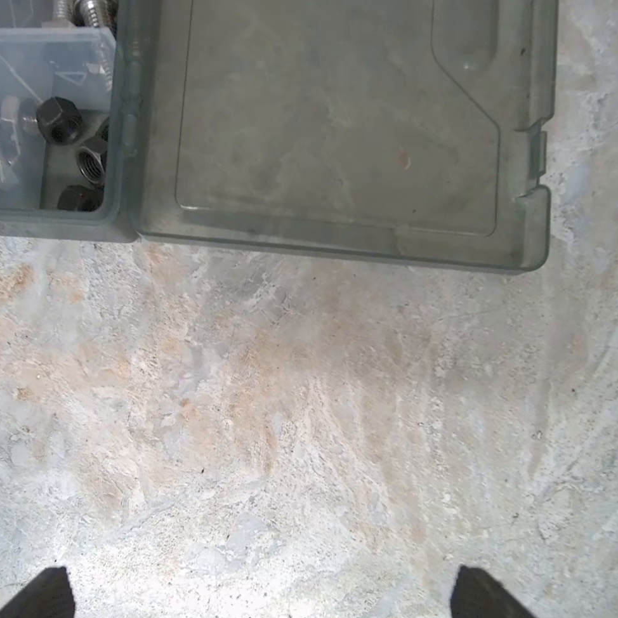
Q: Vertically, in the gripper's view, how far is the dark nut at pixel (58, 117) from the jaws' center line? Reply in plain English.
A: Shift 88mm up to line up.
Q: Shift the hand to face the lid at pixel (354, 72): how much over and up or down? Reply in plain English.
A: Shift it 55mm right and 108mm up.
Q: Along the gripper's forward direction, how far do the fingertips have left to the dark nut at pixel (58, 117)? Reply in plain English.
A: That'd be 193mm.
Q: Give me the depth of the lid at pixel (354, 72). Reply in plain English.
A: 233mm or so.
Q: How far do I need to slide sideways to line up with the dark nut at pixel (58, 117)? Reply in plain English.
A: It comes to 103mm left.
